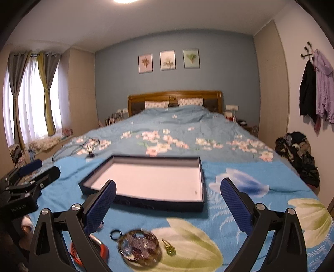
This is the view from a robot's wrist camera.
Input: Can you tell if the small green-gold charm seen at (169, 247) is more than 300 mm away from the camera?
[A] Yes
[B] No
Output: B
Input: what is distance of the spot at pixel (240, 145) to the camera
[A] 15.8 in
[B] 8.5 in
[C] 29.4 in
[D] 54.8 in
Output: C
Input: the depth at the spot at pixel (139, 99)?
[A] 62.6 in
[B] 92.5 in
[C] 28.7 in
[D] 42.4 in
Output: B
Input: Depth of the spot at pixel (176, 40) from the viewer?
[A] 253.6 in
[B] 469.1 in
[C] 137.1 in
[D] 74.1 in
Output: D
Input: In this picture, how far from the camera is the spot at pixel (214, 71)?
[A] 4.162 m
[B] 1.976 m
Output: B
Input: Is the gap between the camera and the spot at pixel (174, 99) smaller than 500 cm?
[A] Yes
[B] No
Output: A
